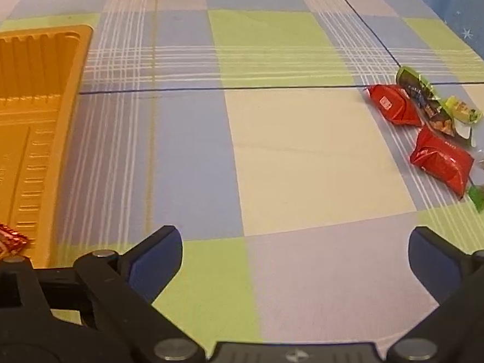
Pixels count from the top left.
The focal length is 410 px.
- Would the left arm have the shorter reach to the red snack packet near (x=448, y=162), if arms stood at the photo's left and right edges?
- No
- If every pixel's y were replaced by height minus y, which side would the red snack packet near (x=448, y=162) land on, right or left?
- Right
